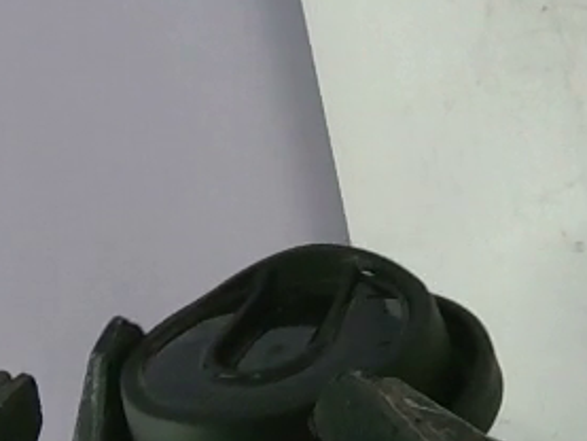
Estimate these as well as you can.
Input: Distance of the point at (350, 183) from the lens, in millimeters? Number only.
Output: 727
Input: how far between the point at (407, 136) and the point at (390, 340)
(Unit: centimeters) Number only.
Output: 47.4
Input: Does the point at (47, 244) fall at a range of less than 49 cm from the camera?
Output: Nope.
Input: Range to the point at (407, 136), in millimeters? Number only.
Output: 626
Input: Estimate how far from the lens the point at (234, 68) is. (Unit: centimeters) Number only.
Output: 75.3
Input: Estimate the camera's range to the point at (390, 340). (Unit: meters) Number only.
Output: 0.163
